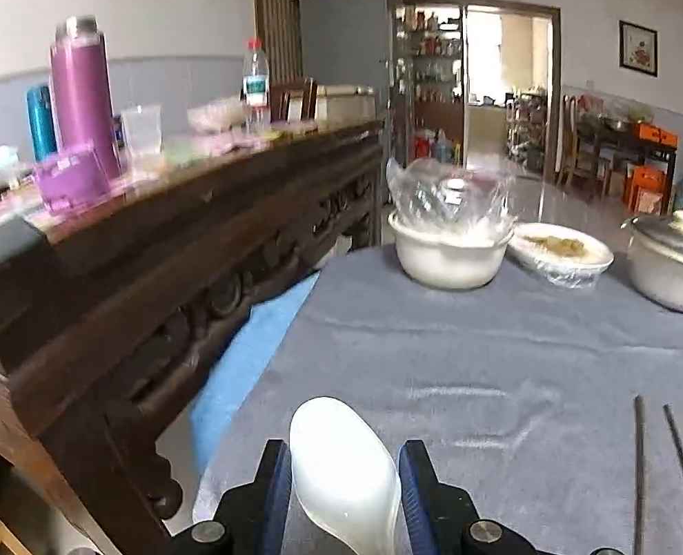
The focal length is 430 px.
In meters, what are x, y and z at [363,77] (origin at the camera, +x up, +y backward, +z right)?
(1.460, -2.836, 0.159)

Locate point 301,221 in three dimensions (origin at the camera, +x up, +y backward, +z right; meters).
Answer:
(0.087, -0.655, -0.061)

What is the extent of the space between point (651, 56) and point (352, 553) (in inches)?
211.16

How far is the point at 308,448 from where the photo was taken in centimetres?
12.0

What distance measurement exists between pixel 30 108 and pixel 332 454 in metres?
1.146

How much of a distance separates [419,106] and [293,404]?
476.5cm

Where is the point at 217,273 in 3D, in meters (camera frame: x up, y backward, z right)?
(0.007, -0.443, -0.133)

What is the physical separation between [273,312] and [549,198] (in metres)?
3.751

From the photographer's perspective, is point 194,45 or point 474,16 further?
point 474,16

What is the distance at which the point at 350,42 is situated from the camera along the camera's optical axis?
9.014 feet

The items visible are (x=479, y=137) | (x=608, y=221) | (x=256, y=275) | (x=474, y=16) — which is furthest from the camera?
(x=479, y=137)

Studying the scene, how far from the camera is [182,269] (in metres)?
0.387

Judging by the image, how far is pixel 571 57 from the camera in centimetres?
371.7

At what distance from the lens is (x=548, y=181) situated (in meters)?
4.301

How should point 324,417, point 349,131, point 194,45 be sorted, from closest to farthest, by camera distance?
point 324,417
point 349,131
point 194,45

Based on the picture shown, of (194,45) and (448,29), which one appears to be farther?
(448,29)

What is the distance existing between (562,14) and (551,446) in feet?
16.349

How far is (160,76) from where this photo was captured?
5.304 feet

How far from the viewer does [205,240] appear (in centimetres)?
42.1

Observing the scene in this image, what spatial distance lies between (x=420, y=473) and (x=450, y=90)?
498.2 cm

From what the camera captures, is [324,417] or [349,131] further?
[349,131]

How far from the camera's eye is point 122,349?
12.32 inches

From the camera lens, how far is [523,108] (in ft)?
14.437
